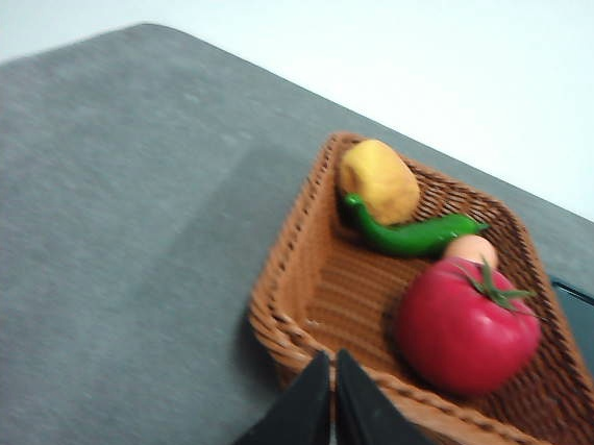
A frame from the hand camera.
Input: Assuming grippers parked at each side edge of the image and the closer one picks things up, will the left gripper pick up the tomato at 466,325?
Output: no
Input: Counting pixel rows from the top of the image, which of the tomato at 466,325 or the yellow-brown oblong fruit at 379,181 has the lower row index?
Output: the yellow-brown oblong fruit
